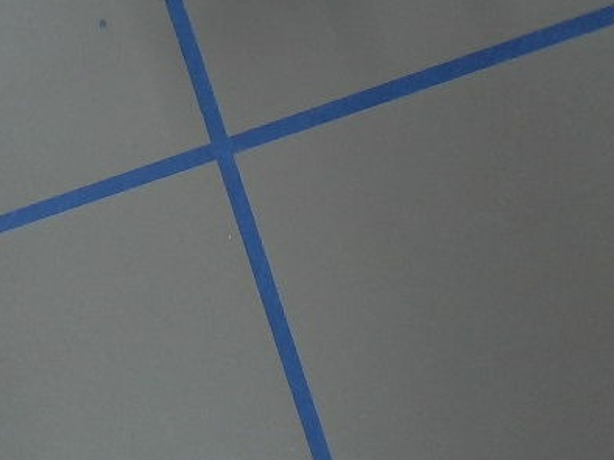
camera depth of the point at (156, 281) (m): 0.412
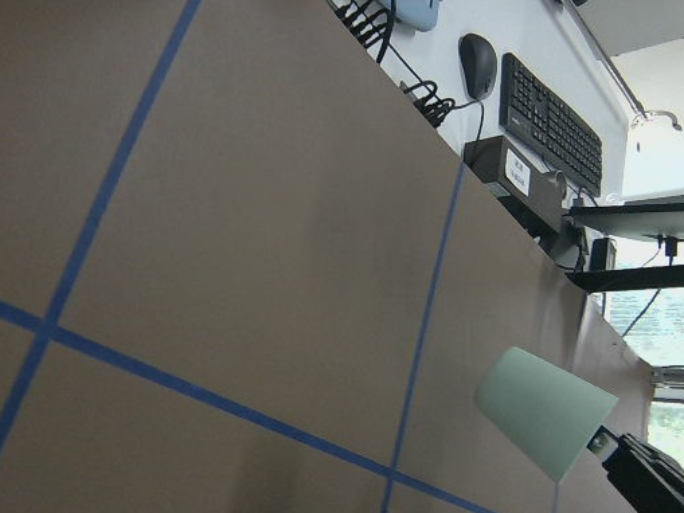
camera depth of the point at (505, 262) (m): 0.875
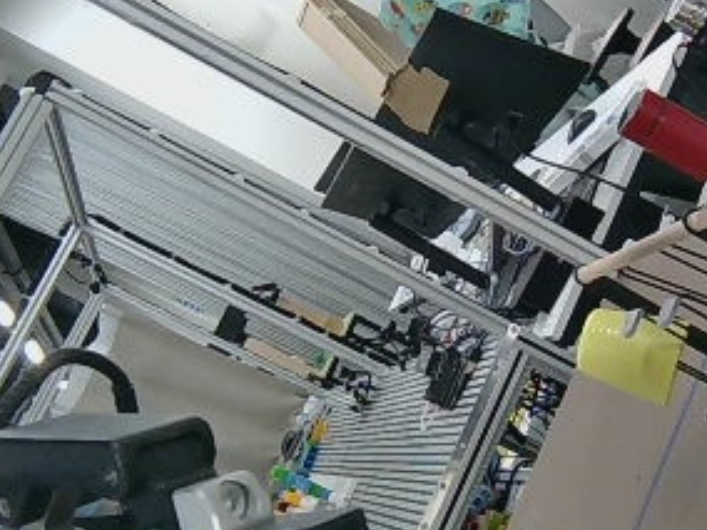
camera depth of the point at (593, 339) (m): 0.949
